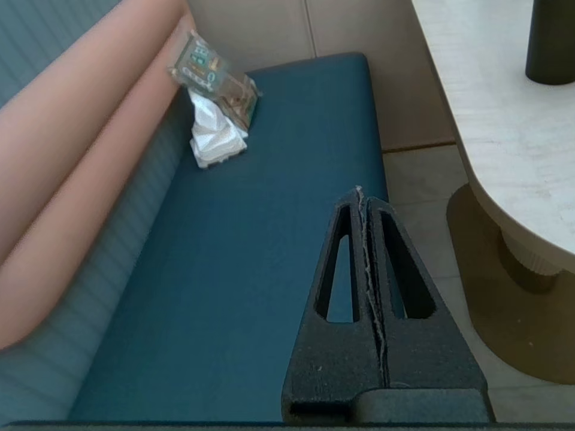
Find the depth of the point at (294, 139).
1020 mm
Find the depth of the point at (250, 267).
750 mm
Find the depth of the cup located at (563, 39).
382 mm
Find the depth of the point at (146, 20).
935 mm
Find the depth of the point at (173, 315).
720 mm
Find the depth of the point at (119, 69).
808 mm
